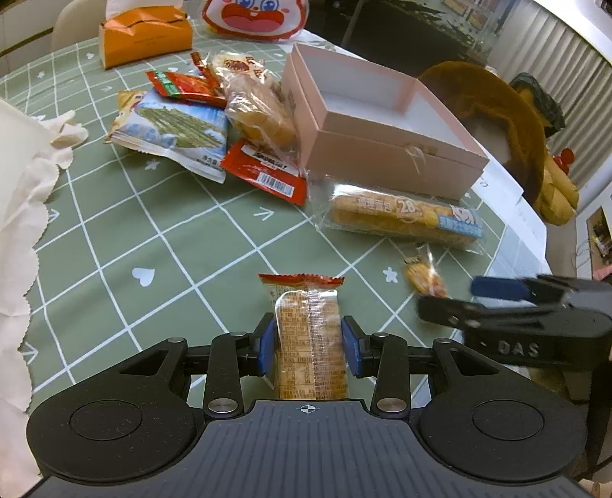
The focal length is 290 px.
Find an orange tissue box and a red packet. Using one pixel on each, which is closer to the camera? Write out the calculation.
Orange tissue box: pixel (145, 31), depth ≈ 27.9 cm
Red packet: pixel (262, 170), depth ≈ 22.3 cm
Compare the depths: 22.3 < 27.9
Closer to the camera: red packet
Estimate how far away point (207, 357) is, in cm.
8.8
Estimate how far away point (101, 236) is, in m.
0.164
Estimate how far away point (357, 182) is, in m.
0.254
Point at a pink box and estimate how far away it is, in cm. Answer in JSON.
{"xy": [368, 137], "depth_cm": 21.2}
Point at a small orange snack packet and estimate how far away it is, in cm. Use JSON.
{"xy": [311, 371], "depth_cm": 12.7}
